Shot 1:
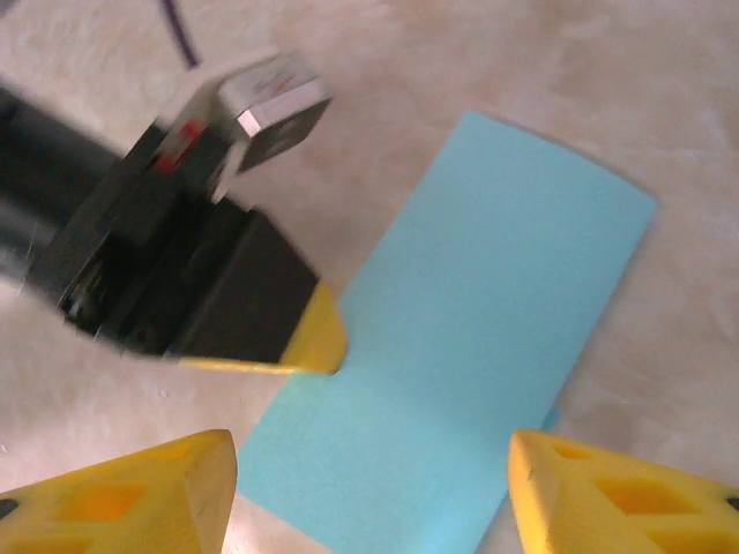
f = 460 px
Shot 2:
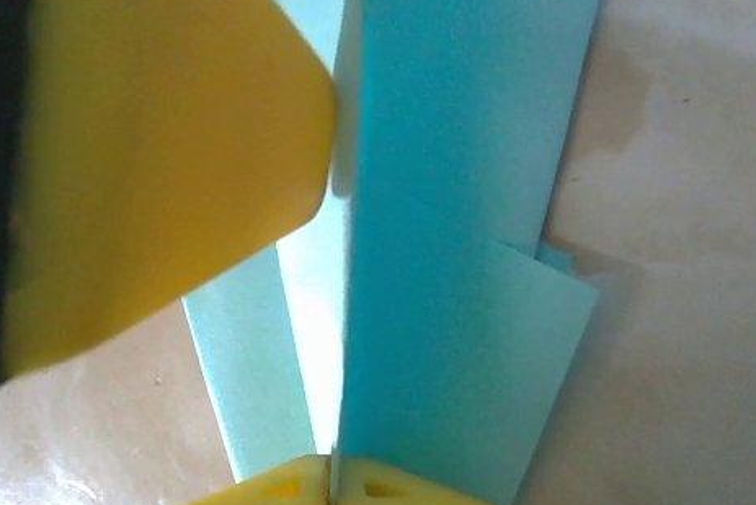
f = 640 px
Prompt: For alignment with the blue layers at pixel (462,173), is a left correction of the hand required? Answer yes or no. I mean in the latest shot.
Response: no

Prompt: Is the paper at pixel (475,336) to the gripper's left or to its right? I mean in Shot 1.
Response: The paper at pixel (475,336)? right.

